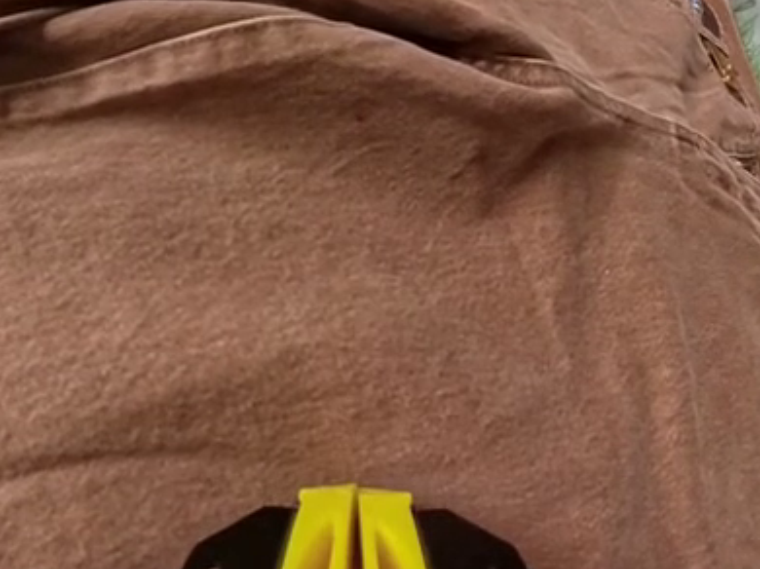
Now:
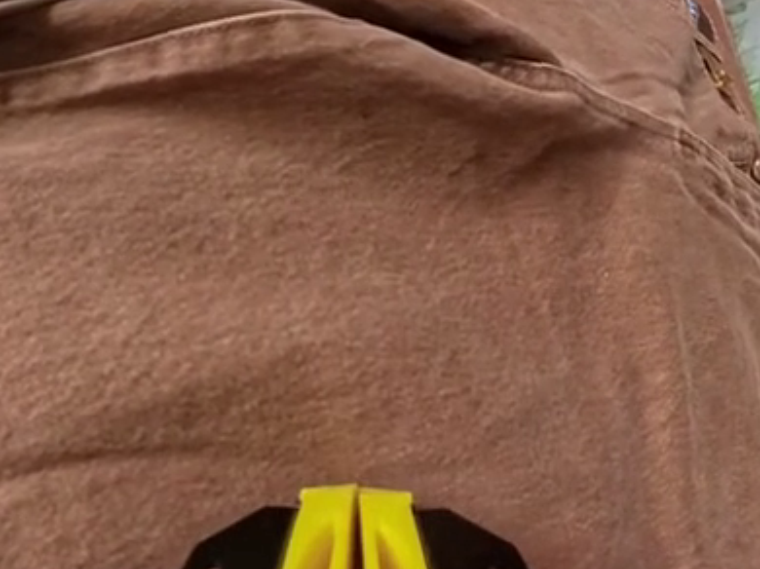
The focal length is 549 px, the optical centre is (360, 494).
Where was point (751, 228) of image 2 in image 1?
[759, 223]
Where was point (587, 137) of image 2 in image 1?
[585, 133]
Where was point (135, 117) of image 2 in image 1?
[132, 127]
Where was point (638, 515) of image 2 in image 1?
[645, 514]
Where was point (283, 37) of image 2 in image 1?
[272, 43]
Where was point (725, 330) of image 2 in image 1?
[734, 326]
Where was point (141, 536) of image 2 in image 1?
[138, 535]
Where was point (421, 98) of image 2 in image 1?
[413, 99]
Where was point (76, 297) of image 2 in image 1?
[75, 302]
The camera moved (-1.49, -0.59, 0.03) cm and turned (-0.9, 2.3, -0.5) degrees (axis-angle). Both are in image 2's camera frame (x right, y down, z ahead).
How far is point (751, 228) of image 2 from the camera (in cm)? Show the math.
Match in image 1: (759, 223)
Lens distortion: too large to triangulate
Depth by eye ≈ 55.3 cm
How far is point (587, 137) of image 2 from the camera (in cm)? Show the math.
Match in image 1: (585, 133)
Lens distortion: too large to triangulate
Depth by eye ≈ 40.5 cm
